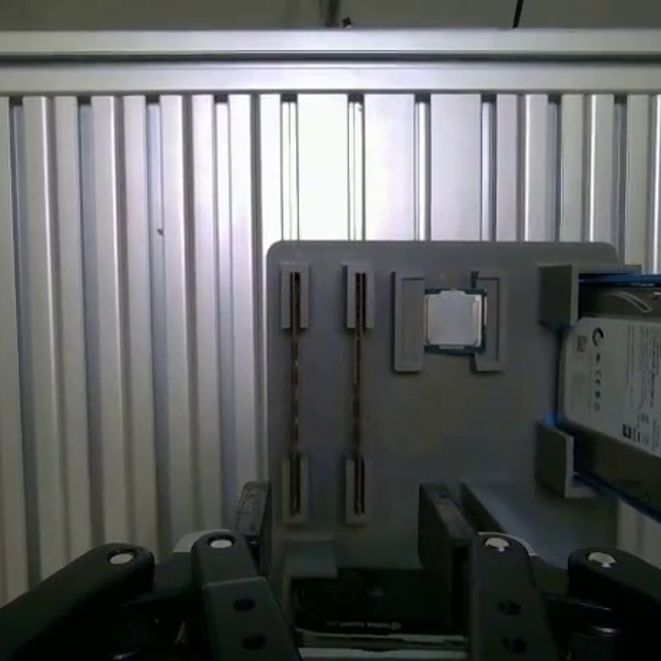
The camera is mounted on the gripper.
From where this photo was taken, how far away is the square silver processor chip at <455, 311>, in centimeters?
32.1
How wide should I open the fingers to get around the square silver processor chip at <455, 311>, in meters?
0.031
